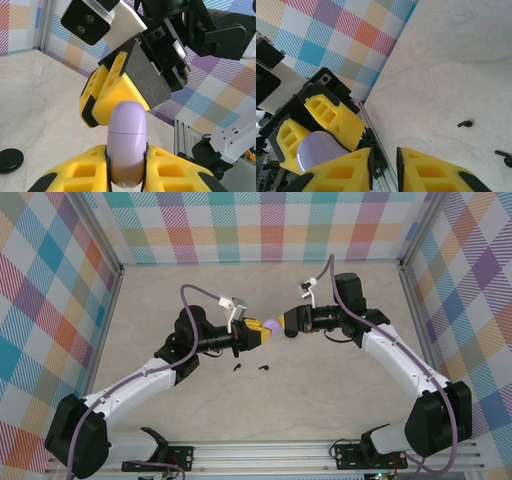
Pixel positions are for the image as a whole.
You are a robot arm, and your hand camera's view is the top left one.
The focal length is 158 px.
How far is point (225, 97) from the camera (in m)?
0.651
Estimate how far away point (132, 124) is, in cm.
7.5
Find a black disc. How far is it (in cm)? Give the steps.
Position in the image: (10, 159)
Endpoints: (12, 148), (12, 172)
Size in pixels = 172 - 148 = 24 px
Actual size ~ 4.6 cm
Distance from the camera = focal length * actual size / size in pixels = 158 * 4.6 / 24 = 30.3 cm
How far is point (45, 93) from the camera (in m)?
0.512
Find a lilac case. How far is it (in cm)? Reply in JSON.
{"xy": [127, 132], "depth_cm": 7.3}
